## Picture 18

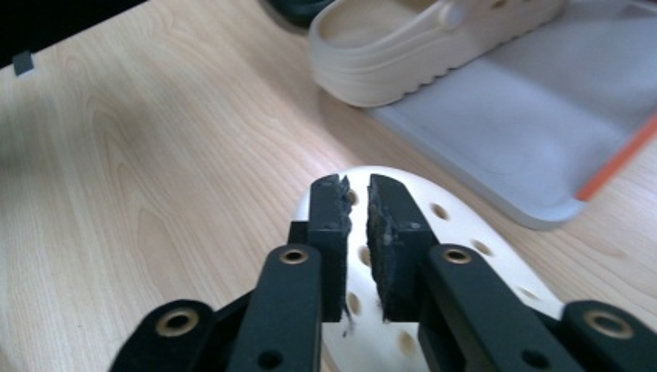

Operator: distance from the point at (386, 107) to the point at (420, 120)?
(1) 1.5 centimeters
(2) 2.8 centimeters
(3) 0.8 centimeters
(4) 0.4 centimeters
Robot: 2
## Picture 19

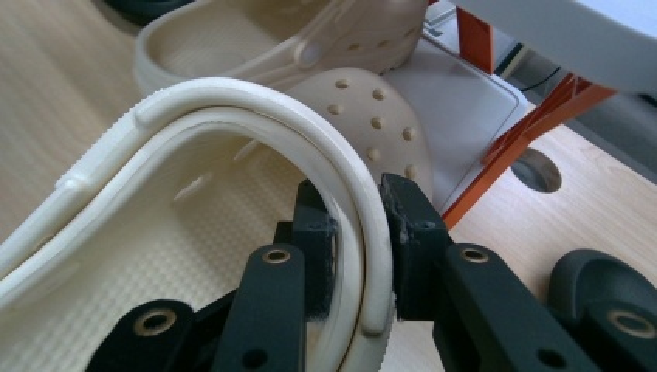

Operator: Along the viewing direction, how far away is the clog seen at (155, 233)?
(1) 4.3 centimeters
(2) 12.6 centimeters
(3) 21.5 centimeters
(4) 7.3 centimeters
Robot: 2
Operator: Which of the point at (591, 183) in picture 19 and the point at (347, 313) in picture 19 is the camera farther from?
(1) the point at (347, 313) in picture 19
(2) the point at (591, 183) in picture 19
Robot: 2
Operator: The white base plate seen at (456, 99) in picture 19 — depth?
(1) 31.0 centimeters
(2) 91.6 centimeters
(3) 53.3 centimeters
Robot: 1
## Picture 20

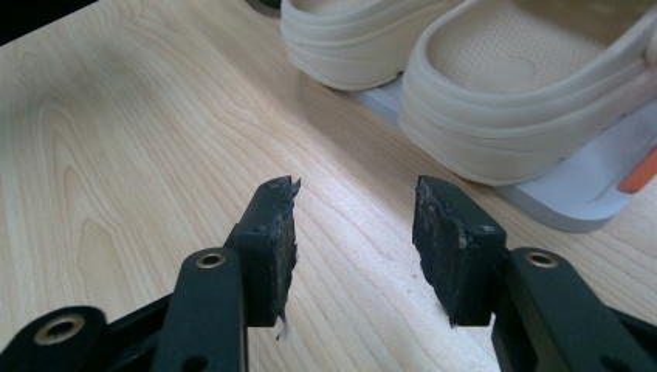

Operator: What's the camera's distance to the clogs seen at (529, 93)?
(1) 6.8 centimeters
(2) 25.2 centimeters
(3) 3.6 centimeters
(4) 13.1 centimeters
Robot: 4
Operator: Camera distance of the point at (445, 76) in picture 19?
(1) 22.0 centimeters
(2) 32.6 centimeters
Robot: 2
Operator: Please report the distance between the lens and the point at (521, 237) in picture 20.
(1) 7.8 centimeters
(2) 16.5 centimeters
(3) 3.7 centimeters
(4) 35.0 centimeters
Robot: 2
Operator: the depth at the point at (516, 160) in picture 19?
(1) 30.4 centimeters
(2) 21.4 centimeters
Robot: 1
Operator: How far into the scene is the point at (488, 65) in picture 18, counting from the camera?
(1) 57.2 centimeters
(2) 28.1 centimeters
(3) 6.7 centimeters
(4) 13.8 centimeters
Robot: 2
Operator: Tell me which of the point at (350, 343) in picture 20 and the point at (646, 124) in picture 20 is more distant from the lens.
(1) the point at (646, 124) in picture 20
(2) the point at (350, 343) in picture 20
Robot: 1
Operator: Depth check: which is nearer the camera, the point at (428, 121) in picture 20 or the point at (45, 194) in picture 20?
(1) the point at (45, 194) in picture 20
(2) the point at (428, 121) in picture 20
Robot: 2
